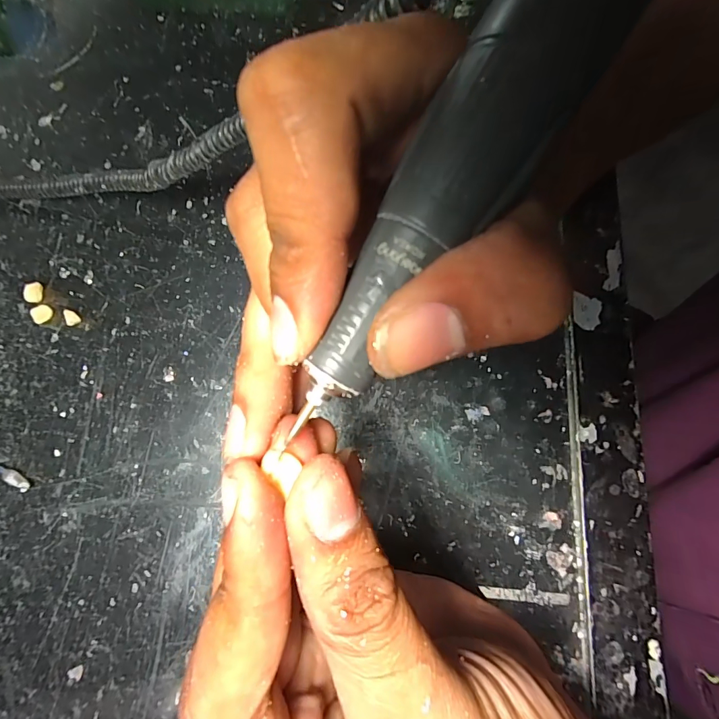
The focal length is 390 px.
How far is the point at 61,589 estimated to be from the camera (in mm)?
189

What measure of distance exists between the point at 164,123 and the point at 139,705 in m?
0.313

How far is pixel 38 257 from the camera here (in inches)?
8.66

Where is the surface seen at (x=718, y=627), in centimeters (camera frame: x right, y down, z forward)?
(17.3, 12.9, 21.1)

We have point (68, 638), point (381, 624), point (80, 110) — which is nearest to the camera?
point (381, 624)

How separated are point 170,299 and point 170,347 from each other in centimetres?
2.8

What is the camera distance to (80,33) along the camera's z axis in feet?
0.808

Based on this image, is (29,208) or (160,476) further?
(29,208)

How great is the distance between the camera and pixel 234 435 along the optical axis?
8.9 centimetres

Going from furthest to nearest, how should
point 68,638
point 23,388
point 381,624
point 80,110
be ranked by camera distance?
point 80,110 → point 23,388 → point 68,638 → point 381,624

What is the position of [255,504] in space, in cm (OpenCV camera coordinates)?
(-2.1, 2.8, 7.8)

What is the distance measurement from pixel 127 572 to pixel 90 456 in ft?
0.197

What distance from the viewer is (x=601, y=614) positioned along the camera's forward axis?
197 mm

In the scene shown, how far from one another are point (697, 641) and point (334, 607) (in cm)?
25.4

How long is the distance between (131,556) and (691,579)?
0.291 meters

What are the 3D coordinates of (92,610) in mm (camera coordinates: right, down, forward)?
(-128, 117, 187)

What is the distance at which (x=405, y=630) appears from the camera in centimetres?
8.3

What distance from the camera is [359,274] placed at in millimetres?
78

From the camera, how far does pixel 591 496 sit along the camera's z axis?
20.6 centimetres

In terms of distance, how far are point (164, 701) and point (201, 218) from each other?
0.794 feet

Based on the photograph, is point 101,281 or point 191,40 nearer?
point 101,281

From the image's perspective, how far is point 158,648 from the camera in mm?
186

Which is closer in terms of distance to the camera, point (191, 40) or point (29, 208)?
point (29, 208)
